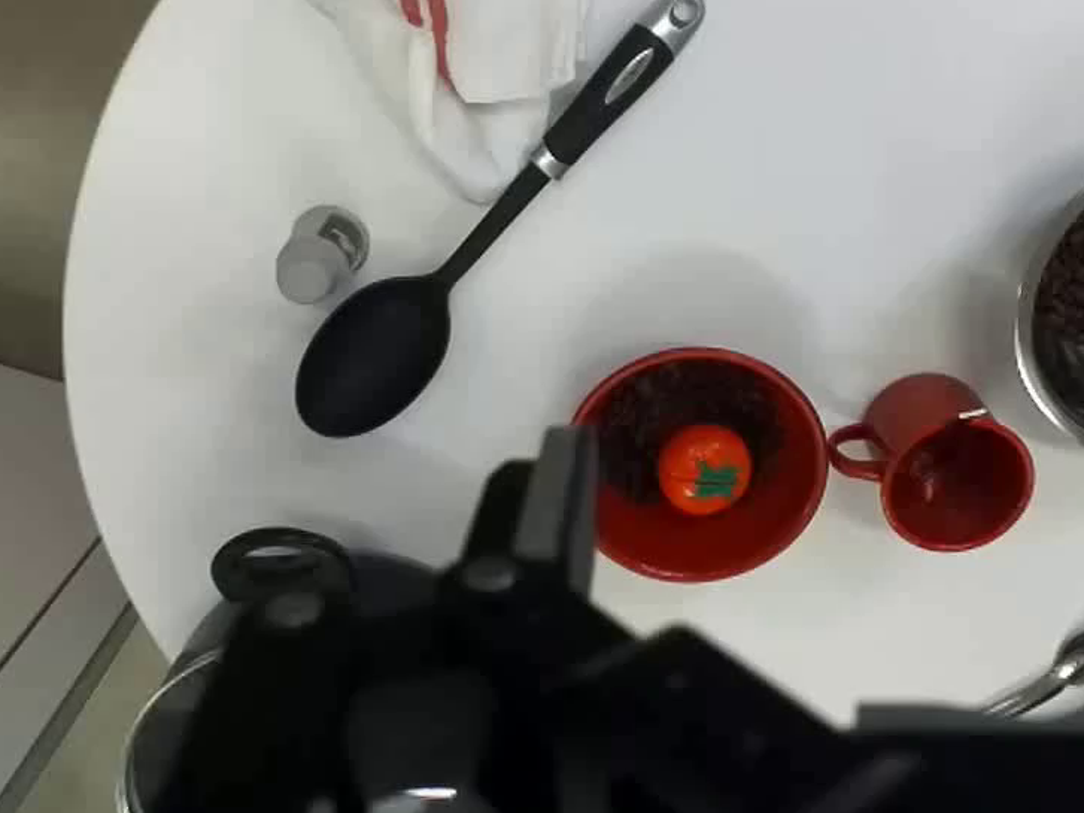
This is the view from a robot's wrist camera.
[request] For a 3 centimetres opening, is the grey shaker narrow enough?
[reply] no
[request] Compute the depth of the red cup in camera coordinates. Give it in centimeters. Roughly is fine. Write numbers in words.
[reply] sixty-nine centimetres
[request] I'd like the distance from the camera to the red bowl. Give it in centimeters. Roughly is fine. Write numbers in words.
[reply] seventy centimetres
[request] Roughly how far is the black spoon near (377, 358) from the red cup near (923, 403) in the actual scene, in centimeters? Roughly is fine. Write numbers in words.
[reply] thirty-four centimetres
